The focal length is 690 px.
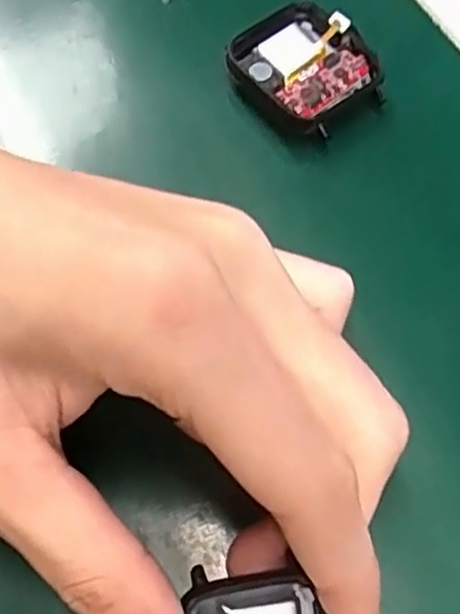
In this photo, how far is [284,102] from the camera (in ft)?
0.727

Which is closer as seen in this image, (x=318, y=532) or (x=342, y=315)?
(x=318, y=532)

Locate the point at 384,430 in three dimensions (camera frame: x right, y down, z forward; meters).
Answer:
(0.032, 0.026, 0.143)

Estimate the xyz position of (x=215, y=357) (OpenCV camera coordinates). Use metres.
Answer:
(-0.002, 0.009, 0.118)

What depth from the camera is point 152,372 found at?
11.8cm

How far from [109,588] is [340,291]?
9.1 centimetres

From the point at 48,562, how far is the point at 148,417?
1.83 inches

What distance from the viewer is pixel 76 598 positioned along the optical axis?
0.435ft

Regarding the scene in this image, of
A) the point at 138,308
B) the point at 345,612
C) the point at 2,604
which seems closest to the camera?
the point at 138,308

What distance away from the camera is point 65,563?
0.131m

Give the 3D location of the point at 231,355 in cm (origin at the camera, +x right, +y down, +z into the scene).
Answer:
(0.0, 0.9, 12.0)

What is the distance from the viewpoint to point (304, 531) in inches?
5.11

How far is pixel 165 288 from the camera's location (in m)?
0.117

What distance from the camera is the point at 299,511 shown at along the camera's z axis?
0.128 m

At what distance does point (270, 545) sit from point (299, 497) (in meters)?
0.034

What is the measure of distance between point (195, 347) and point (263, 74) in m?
0.135

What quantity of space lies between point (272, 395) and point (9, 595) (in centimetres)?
9.6

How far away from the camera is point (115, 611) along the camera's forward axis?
0.132m

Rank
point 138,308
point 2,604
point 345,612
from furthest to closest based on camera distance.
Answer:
point 2,604
point 345,612
point 138,308

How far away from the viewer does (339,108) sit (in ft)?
0.717

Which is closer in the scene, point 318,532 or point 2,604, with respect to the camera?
point 318,532

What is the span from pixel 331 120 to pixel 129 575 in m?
0.150
